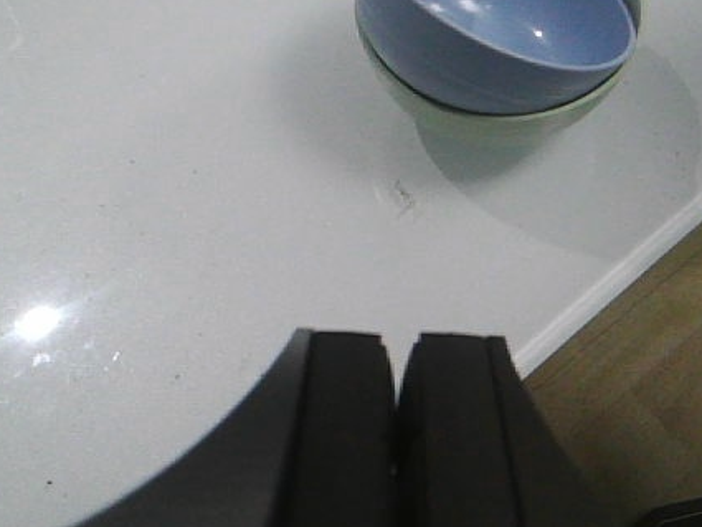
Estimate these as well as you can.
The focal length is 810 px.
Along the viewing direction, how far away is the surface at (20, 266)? Approximately 39.3 cm.
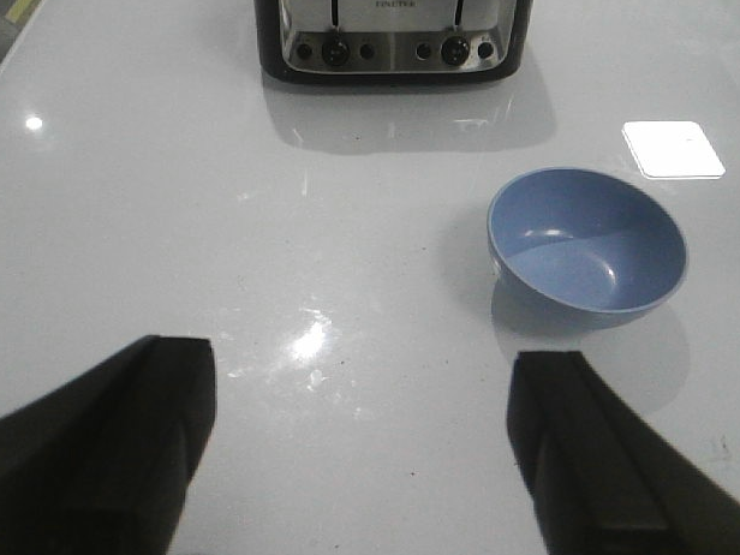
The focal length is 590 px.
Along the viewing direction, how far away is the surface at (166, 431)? Approximately 8.6 cm.
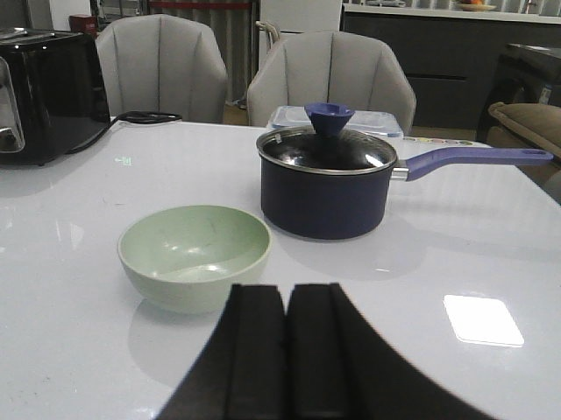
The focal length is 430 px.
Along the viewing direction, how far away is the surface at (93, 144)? Approximately 76.6 cm.
